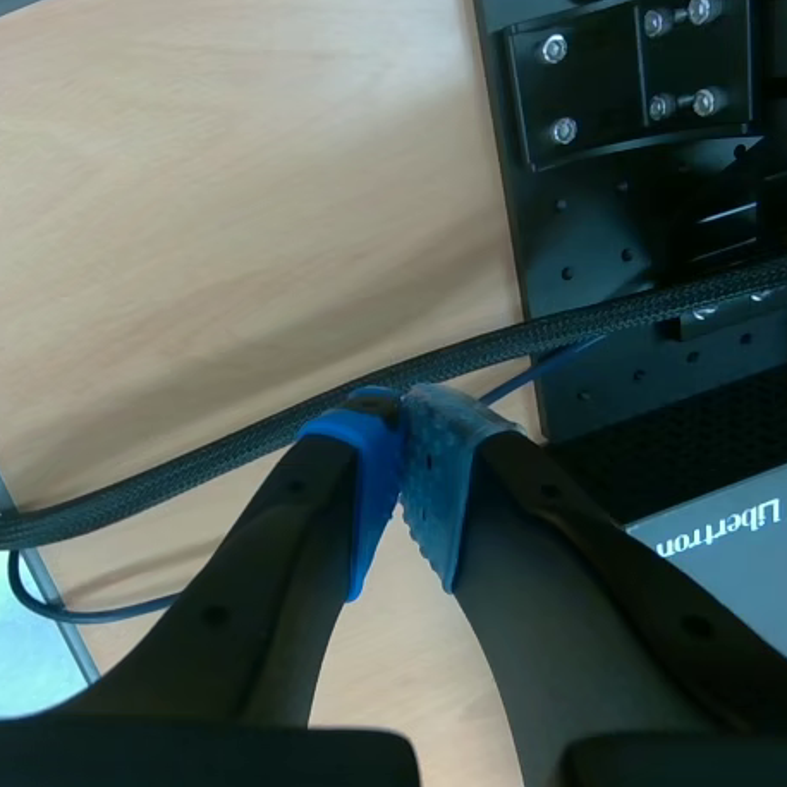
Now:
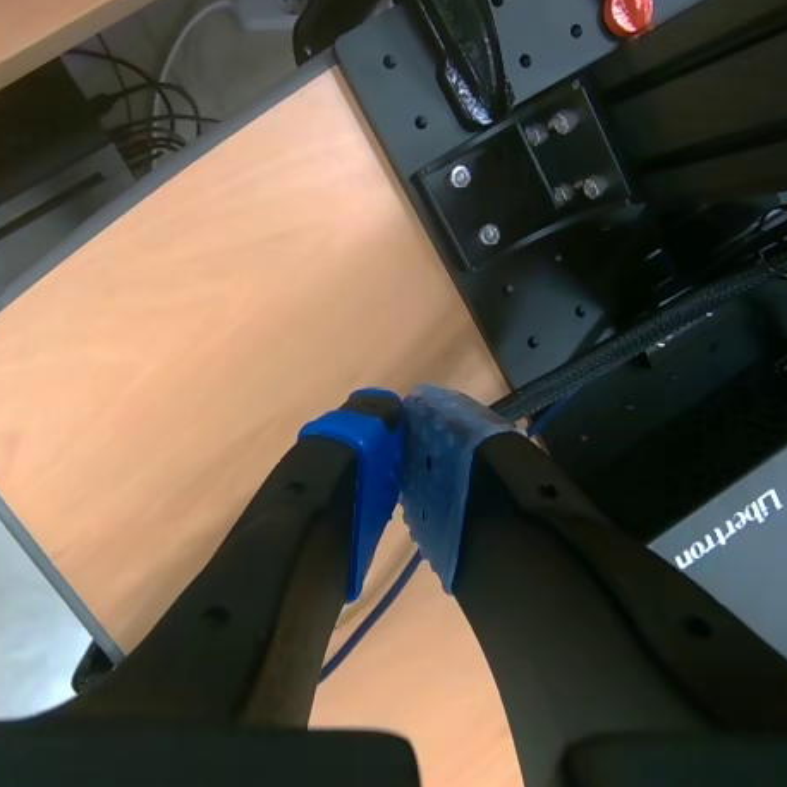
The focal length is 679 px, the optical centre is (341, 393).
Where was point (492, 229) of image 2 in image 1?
[569, 125]
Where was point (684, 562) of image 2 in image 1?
[666, 552]
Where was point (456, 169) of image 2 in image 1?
[552, 38]
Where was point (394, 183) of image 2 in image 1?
[472, 34]
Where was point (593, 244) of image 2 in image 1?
[665, 183]
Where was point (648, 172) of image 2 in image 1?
[784, 96]
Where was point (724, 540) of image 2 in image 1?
[711, 539]
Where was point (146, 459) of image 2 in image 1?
[93, 280]
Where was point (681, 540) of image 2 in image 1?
[668, 529]
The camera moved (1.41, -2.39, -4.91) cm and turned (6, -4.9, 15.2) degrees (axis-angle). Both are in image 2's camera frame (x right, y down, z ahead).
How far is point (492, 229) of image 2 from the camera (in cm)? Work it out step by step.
Same point in image 1: (569, 125)
Lens distortion: small
Corrected for the turn = (569, 125) rotated by (-6, 4.9, -15.2) degrees = (555, 141)
Shift in y = 141 - 229 = -88 px
Pixels from centre = 141 - 393 = -252 px
Depth = (focal length * move down - pixels from centre * move ahead) / shift = (679 * (-2.39) - (-252) * (-4.91)) / (-88) = (-1622.81 - 1237.32) / (-88) = -2860.13 / (-88) = 32.5 cm
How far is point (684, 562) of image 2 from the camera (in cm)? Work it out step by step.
Same point in image 1: (666, 552)
Lens distortion: small
Corrected for the turn = (666, 552) rotated by (-6, 4.9, -15.2) degrees = (792, 531)
Shift in x = 792 - 684 = 108 px
Pixels from centre = 792 - 341 = 451 px
Depth = (focal length * move right - pixels from centre * move ahead) / shift = (679 * 1.41 - 451 * (-4.91)) / 108 = (957.39 - (-2214.41)) / 108 = 3171.8 / 108 = 29.4 cm
